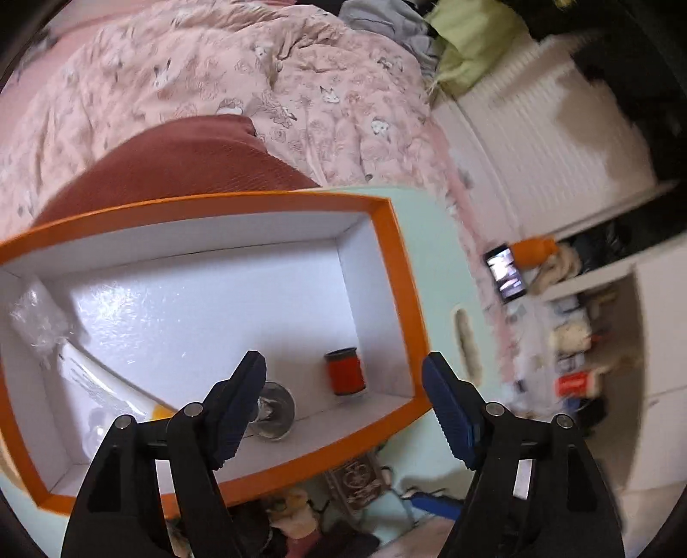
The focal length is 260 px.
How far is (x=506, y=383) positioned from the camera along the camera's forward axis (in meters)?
0.527

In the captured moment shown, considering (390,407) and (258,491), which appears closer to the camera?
(258,491)

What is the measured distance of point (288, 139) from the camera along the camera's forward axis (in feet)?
1.083

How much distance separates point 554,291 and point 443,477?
0.577 meters

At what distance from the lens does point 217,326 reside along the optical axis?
0.488 ft

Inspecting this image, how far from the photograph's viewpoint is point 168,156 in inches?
6.13

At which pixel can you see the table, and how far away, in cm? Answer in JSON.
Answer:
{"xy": [434, 241], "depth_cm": 26.8}

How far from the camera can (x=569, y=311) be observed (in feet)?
1.881

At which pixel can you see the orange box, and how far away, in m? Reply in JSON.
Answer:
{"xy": [399, 275], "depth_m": 0.152}

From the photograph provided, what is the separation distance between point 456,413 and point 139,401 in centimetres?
15.7

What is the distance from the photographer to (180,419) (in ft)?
0.203

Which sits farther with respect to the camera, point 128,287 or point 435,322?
point 435,322

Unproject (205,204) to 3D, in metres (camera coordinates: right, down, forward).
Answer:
(-0.060, -0.037, 0.102)

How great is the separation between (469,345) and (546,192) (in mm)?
563

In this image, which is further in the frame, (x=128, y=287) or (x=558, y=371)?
(x=558, y=371)

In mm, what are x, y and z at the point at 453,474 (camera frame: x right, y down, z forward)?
(120, 203, 215)

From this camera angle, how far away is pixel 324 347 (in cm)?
18.0

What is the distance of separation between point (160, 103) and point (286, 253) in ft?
1.152

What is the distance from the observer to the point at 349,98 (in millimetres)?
502
